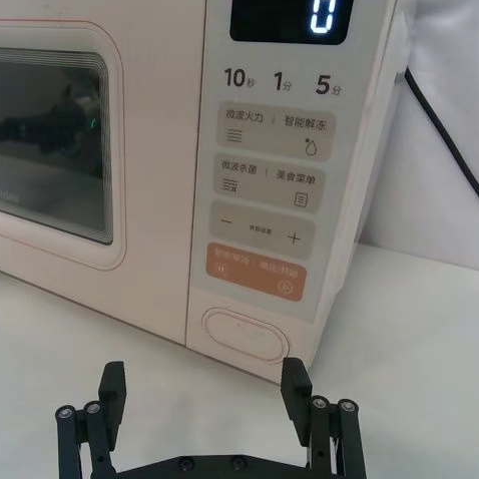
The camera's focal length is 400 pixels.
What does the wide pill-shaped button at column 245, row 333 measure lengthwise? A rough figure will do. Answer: 56 millimeters
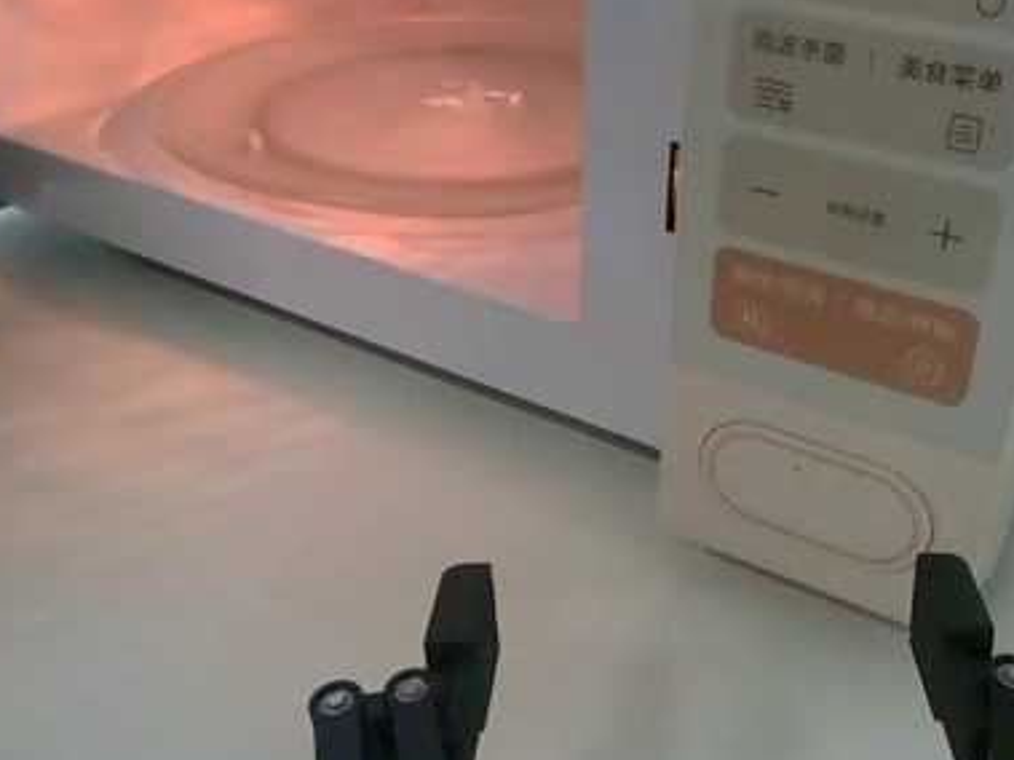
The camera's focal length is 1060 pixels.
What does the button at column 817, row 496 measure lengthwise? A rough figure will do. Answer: 56 millimeters
